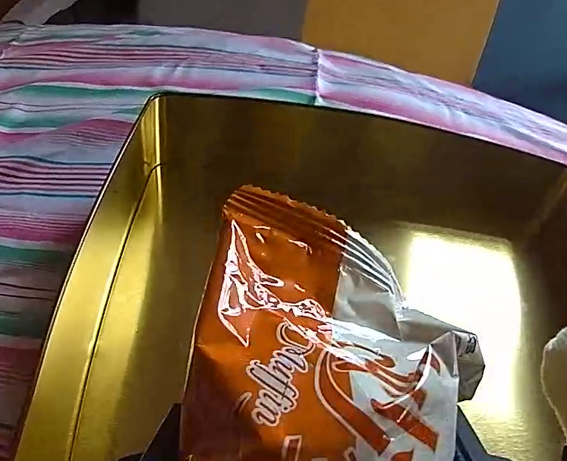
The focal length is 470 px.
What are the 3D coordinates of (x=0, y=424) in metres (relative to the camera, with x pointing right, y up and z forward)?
(-0.124, -0.079, 0.161)

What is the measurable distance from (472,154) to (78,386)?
24.9cm

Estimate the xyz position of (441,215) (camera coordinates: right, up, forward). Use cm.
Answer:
(9.9, 1.1, 28.3)

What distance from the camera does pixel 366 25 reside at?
883mm

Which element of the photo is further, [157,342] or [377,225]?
[377,225]

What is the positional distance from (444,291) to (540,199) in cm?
11.2

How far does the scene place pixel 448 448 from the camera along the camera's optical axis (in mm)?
85

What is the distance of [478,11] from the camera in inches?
32.29

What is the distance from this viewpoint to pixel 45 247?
0.234 meters

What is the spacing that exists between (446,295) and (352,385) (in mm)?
170

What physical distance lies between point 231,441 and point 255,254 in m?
0.048

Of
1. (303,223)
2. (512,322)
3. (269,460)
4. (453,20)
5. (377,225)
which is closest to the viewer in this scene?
(269,460)

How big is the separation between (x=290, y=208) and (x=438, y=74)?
91.2 cm

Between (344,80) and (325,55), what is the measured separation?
56 mm

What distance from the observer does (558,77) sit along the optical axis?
0.855m

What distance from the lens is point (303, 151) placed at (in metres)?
0.276

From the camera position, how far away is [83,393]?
17.4cm

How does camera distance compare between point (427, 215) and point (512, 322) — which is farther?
point (427, 215)

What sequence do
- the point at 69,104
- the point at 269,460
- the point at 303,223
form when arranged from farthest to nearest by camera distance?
the point at 69,104 → the point at 303,223 → the point at 269,460

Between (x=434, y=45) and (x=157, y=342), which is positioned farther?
(x=434, y=45)

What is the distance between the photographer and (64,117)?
12.64 inches

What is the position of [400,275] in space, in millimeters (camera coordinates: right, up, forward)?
(62, -23, 243)

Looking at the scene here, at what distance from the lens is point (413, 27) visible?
86.6cm
